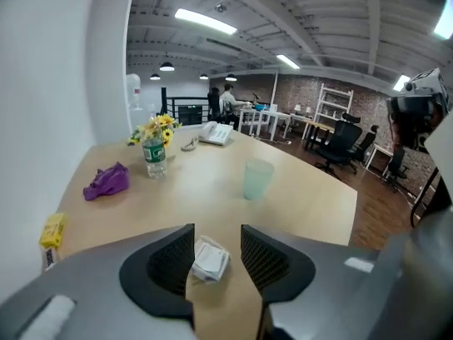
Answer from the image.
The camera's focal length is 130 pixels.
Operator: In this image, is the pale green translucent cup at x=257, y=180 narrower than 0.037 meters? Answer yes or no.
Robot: No.
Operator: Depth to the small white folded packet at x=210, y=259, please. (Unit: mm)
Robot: Along the camera's viewing axis, the small white folded packet at x=210, y=259 is 172 millimeters out.
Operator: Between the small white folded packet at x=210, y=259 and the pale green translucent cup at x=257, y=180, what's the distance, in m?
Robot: The straight-line distance between the small white folded packet at x=210, y=259 and the pale green translucent cup at x=257, y=180 is 0.203 meters.
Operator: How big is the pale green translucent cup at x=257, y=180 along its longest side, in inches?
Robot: The longest side of the pale green translucent cup at x=257, y=180 is approximately 4.2 inches.
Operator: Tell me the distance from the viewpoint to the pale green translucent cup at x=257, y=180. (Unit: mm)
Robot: The pale green translucent cup at x=257, y=180 appears at a camera distance of 299 millimeters.
